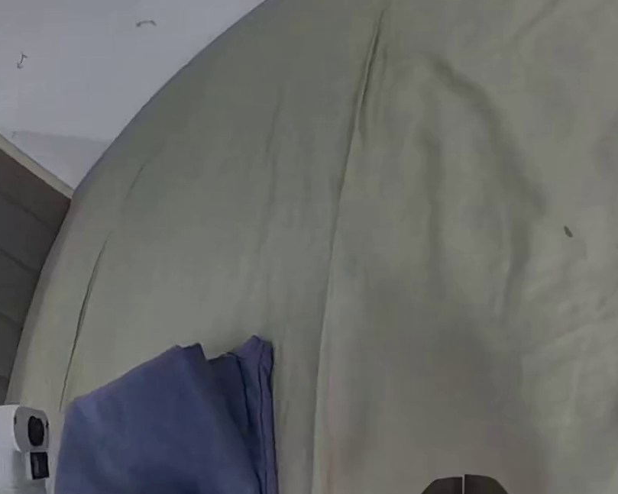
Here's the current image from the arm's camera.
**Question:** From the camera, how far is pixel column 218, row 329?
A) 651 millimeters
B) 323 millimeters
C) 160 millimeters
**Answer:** B

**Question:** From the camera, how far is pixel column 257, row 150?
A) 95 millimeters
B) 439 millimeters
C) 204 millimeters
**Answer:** B

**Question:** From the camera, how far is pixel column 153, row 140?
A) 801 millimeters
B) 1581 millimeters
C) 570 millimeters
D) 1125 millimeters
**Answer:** A

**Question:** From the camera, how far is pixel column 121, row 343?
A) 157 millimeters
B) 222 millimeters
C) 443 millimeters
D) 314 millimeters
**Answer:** C

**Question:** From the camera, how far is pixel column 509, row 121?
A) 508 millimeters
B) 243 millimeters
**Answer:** B

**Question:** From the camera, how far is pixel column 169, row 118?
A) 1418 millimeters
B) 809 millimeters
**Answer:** B

